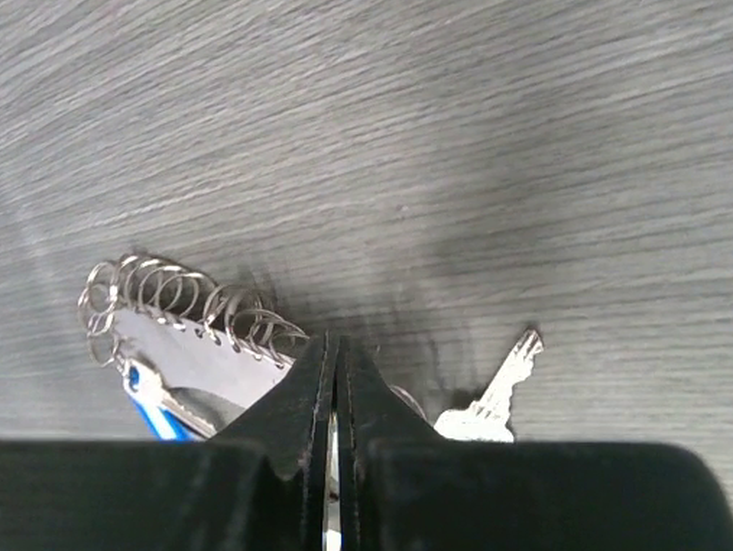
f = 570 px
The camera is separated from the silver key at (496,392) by 0.172 m.
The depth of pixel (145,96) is 0.199 m.
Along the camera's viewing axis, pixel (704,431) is 0.148 m out.
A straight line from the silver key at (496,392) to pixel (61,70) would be 0.199 m long.
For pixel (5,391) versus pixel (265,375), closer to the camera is pixel (265,375).
